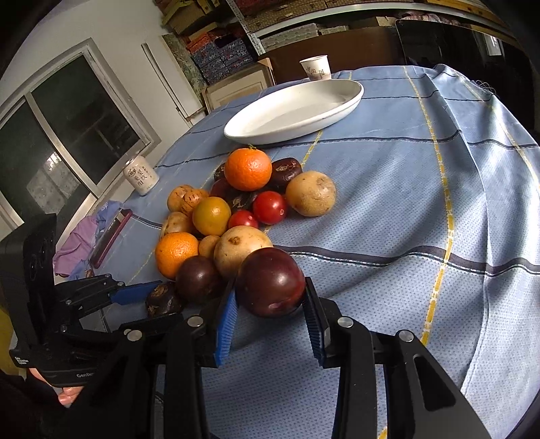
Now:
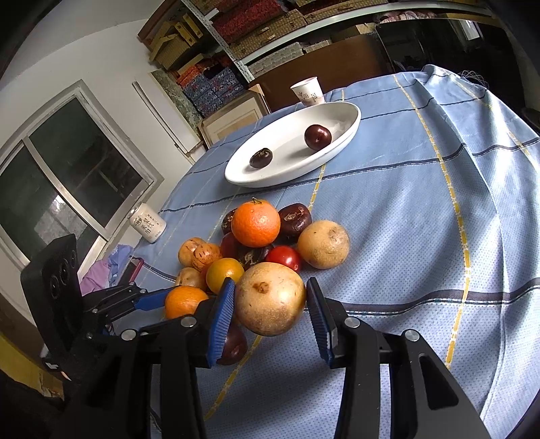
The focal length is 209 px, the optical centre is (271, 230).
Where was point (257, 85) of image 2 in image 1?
[267, 59]
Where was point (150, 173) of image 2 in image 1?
[147, 134]
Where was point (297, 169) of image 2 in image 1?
[294, 128]
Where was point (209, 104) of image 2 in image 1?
[216, 72]
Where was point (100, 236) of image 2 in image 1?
[91, 194]
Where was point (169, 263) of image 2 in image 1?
[157, 213]
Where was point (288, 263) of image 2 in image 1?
[274, 208]
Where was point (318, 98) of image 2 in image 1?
[325, 75]
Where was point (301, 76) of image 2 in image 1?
[312, 54]
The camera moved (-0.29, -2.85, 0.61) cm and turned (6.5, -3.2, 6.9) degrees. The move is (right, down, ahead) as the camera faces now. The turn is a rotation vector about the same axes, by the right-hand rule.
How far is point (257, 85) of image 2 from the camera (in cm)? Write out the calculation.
Match in image 1: (267, 59)
Lens distortion: too large to triangulate
Estimated depth ≈ 115.8 cm
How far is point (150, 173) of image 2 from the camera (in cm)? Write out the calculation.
Match in image 1: (147, 134)
Lens distortion: too large to triangulate
Estimated depth ≈ 134.2 cm
